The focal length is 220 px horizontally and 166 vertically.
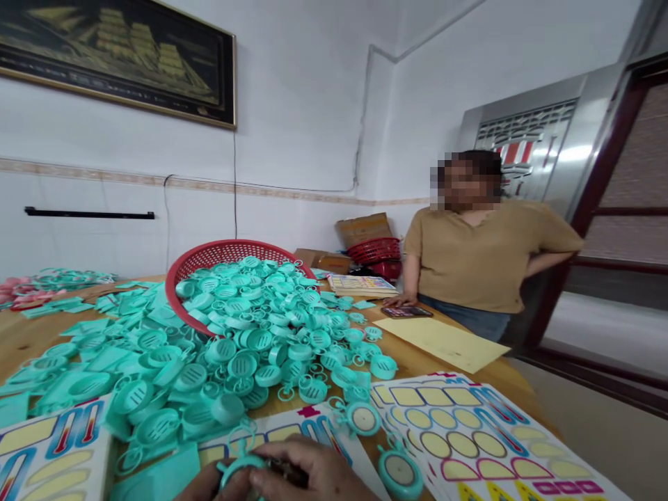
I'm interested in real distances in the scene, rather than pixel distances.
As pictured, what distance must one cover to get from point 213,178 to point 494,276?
1689mm

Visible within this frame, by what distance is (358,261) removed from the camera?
2011 millimetres

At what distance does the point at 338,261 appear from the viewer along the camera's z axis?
1742mm

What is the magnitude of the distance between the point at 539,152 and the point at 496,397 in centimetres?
171.7

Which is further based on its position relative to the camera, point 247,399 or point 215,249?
point 215,249

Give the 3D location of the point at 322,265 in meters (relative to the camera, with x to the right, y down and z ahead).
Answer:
(-0.088, 0.149, 1.623)

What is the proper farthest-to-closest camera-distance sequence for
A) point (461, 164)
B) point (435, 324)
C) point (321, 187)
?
point (321, 187) > point (461, 164) > point (435, 324)

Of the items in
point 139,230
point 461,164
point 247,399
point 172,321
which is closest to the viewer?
point 247,399

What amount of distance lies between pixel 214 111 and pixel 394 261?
1.98 meters

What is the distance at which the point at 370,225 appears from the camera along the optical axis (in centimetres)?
200.5

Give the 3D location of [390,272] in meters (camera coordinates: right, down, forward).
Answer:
(0.492, 0.261, 2.025)

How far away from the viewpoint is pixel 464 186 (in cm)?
82.8

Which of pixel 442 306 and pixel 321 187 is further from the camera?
pixel 321 187

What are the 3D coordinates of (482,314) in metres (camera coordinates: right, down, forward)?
(0.506, 0.296, 0.829)

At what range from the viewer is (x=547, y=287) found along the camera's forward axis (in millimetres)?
1706

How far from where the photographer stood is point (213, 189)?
1514mm

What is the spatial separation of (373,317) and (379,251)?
1325 mm

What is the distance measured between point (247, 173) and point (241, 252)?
1256 mm

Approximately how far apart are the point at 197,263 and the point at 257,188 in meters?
1.30

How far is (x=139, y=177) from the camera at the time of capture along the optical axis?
3.765 ft

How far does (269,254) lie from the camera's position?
27.84 inches

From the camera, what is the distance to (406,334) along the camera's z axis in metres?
0.63
